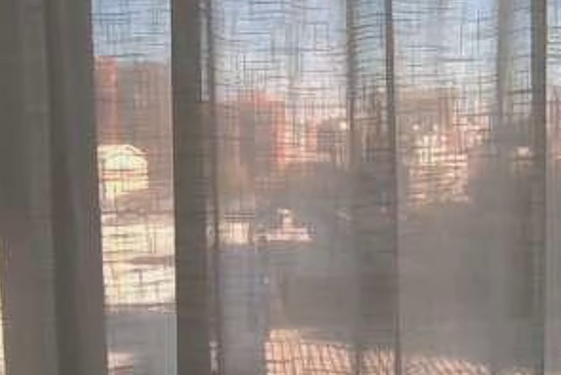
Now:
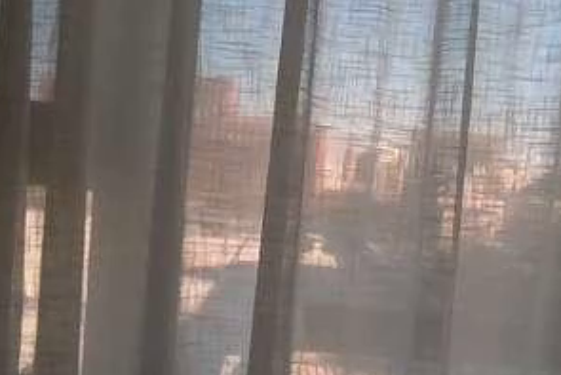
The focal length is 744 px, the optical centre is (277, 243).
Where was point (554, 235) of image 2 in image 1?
[503, 231]
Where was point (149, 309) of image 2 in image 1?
[61, 365]
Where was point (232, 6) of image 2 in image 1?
[115, 13]
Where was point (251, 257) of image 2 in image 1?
[170, 295]
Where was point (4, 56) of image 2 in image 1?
out of view
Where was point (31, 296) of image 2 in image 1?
out of view
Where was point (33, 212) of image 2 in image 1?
out of view
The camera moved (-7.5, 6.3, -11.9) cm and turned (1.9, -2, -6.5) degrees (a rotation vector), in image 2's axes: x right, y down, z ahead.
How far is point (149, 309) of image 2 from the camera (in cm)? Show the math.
Match in image 1: (61, 365)
Lens distortion: small
Without the rotation = (61, 365) rotated by (-1.9, 2, 6.5) degrees = (74, 365)
Parallax in x = 74 - 149 = -75 px
Pixels from centre = 74 - 277 = -203 px
Depth = (focal length * move right - pixels from centre * move ahead) / parallax = (744 * (-7.5) - (-203) * (-11.9)) / (-75) = (-5580 - 2415.7) / (-75) = -7995.7 / (-75) = 106.6 cm
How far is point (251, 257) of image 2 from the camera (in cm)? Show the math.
Match in image 1: (170, 295)
Lens distortion: small
Without the rotation = (170, 295) rotated by (-1.9, 2, 6.5) degrees = (190, 309)
Parallax in x = 190 - 251 = -61 px
Pixels from centre = 190 - 277 = -87 px
Depth = (focal length * move right - pixels from centre * move ahead) / parallax = (744 * (-7.5) - (-87) * (-11.9)) / (-61) = (-5580 - 1035.3) / (-61) = -6615.3 / (-61) = 108.4 cm
